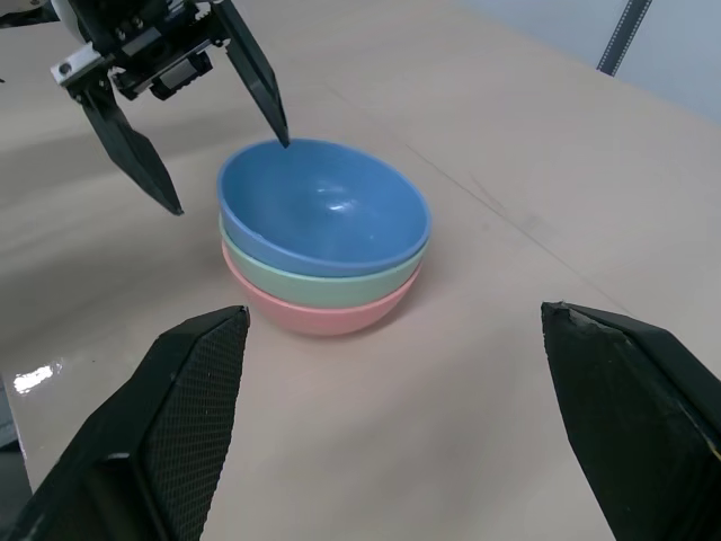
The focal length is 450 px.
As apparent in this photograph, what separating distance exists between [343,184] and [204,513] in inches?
11.34

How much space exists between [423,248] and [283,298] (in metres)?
0.089

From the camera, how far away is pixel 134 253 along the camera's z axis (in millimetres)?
344

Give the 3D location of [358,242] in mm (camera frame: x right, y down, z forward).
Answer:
(3, -20, 330)

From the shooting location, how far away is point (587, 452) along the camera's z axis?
0.080m

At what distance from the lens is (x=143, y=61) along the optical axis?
8.59 inches

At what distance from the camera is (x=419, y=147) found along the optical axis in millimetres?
471

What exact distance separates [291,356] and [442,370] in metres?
0.100

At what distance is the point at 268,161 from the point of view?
0.315 m

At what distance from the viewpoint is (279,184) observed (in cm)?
32.5

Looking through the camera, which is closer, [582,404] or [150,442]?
[150,442]

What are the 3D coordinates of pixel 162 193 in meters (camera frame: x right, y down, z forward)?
(-0.098, -0.039, 0.227)

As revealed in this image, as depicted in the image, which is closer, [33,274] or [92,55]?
[92,55]

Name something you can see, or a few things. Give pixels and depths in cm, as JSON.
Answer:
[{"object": "pink bowl", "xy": [328, 317], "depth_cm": 26.3}, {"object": "blue bowl", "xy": [325, 207], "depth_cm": 34.2}, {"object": "green bowl", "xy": [321, 283], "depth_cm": 24.6}]

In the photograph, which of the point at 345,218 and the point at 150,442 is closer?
the point at 150,442

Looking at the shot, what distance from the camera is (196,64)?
0.766 feet

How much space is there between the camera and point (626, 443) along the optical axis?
6.9 cm

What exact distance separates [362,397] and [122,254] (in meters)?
0.217
